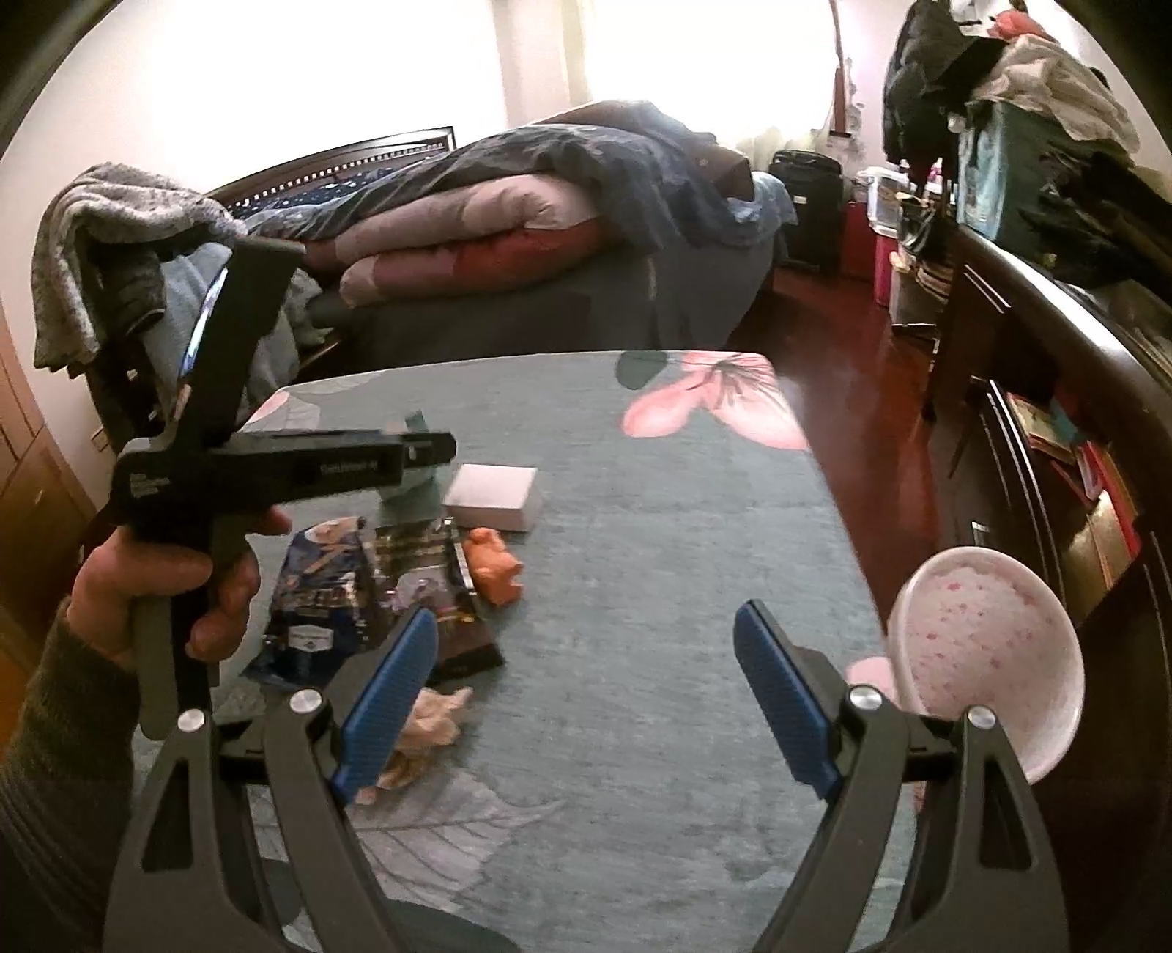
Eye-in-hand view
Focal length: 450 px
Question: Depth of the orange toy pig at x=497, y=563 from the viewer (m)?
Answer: 0.210 m

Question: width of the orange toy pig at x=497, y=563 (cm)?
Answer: 2.3 cm

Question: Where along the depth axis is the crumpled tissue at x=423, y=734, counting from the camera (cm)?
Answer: 13.9 cm

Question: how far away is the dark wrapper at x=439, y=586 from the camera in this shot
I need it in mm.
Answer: 197 mm

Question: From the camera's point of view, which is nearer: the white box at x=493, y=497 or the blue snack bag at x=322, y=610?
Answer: the blue snack bag

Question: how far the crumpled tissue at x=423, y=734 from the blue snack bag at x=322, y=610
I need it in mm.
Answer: 103 mm

